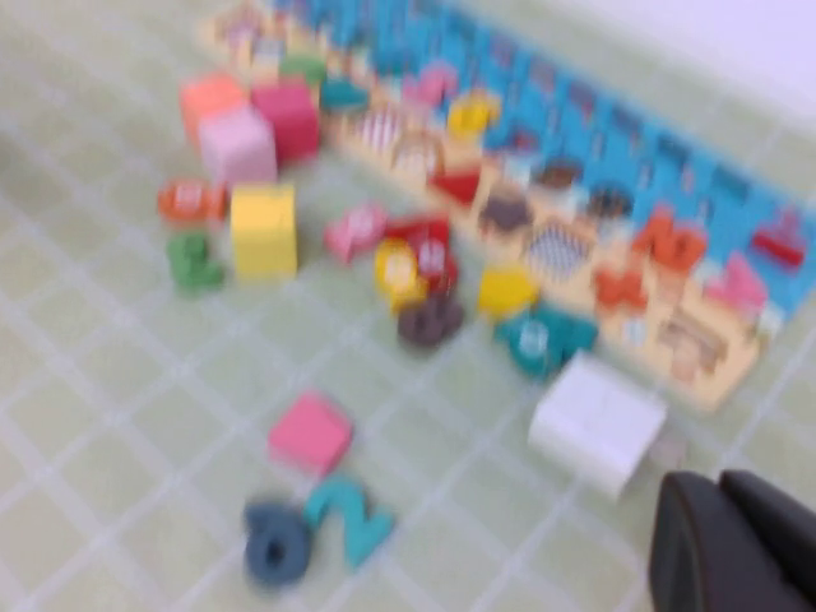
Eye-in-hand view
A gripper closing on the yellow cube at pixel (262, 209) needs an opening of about 3 cm.
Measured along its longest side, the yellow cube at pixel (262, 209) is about 5 cm.
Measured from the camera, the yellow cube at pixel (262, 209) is 43 cm away.
